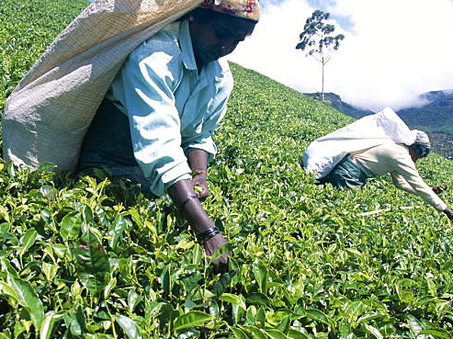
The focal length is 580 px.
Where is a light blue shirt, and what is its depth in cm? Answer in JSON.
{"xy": [169, 103], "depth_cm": 159.7}
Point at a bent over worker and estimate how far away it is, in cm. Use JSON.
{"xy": [140, 84], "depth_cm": 158.2}
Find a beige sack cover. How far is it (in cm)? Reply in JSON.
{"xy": [97, 56], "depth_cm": 167.2}
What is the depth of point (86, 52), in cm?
169.6
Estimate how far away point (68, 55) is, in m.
1.754
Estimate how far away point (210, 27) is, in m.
1.711
